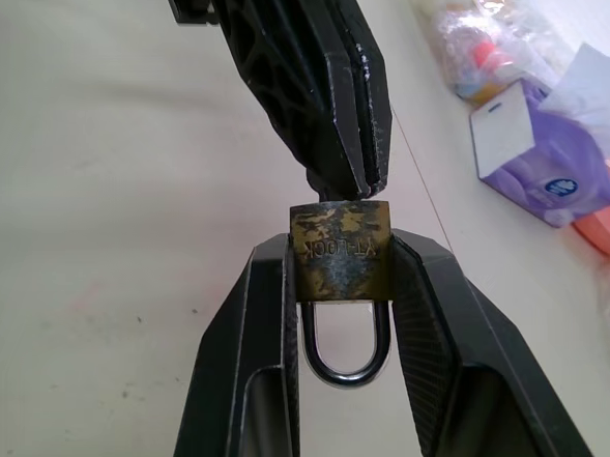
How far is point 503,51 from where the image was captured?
36.3cm

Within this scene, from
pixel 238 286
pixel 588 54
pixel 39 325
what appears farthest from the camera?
pixel 588 54

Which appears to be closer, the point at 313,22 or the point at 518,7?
the point at 313,22

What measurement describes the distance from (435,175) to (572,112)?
125mm

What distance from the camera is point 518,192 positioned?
0.367 meters

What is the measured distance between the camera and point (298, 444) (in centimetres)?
7.0

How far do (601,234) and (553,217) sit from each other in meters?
0.058

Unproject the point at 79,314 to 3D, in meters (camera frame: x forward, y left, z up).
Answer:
(0.148, 0.084, -0.032)

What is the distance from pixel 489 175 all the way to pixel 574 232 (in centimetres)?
14.1

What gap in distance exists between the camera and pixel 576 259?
15.88 inches

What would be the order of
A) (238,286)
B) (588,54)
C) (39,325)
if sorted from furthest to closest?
(588,54) > (39,325) > (238,286)

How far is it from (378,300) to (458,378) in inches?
1.28

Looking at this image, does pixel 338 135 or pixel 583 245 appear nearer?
pixel 338 135

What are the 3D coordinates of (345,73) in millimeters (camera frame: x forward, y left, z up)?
(92, -9, 35)

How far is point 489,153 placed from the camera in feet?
1.207

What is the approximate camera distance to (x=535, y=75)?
344 mm

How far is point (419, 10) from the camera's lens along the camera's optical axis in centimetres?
44.3

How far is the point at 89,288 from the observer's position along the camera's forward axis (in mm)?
153

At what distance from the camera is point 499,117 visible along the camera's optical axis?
14.67 inches

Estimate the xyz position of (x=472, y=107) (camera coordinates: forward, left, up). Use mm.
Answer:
(419, -171, 124)

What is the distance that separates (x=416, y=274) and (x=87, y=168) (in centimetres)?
15.6

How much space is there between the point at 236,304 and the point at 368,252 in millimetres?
35

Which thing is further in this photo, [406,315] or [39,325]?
[39,325]
